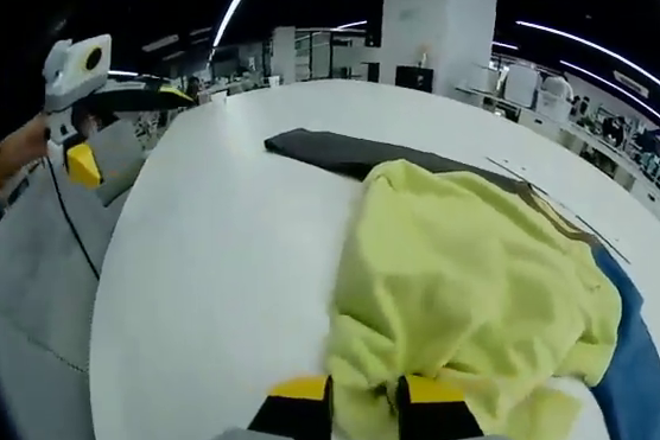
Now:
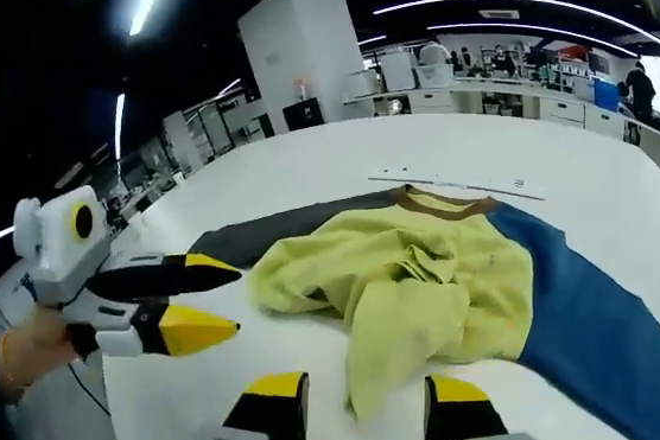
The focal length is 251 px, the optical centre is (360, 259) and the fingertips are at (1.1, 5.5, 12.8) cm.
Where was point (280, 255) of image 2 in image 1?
[397, 176]
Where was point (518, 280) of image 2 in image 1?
[609, 317]
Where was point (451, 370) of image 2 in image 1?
[543, 377]
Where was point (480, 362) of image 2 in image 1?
[566, 378]
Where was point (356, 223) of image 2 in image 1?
[482, 188]
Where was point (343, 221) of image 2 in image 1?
[468, 179]
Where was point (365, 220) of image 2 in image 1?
[490, 190]
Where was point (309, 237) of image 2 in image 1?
[431, 175]
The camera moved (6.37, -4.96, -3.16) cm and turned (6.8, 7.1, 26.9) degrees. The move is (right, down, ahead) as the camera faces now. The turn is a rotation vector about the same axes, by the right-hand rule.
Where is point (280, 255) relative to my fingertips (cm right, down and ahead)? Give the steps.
Match in image 1: (397, 176)
Lens distortion: small
With the camera's turn undone = (397, 176) rotated by (-6.8, -7.1, -26.9) degrees = (333, 207)
Disparity in x = 333 - 280 = 53 px
Pixels from centre = 333 - 360 = -27 px
Depth = (focal length * move right - pixels from centre * move ahead) / disparity = (251 * 6.37 - (-27) * (-3.16)) / 53 = (1598.87 - 85.32) / 53 = 1513.55 / 53 = 28.6 cm
Right of the camera: about -9.4 cm
Down from the camera: about -0.5 cm
From the fingertips = (right, down, depth) - fingertips = (-9.4, -0.5, 28.6) - (1.1, 5.5, 12.8) = (-10.5, -6.0, 15.8) cm
Between the fingers? no
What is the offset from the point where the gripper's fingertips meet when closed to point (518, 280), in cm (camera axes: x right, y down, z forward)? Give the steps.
Match in image 1: (609, 317)
Lens distortion: too large to triangulate
Depth by eye: about 18.6 cm
Right of the camera: about 13.6 cm
Down from the camera: about 1.8 cm
From the fingertips = (right, down, depth) - fingertips = (13.6, 1.8, 18.6) - (1.1, 5.5, 12.8) = (12.5, -3.7, 5.8) cm
Between the fingers? no
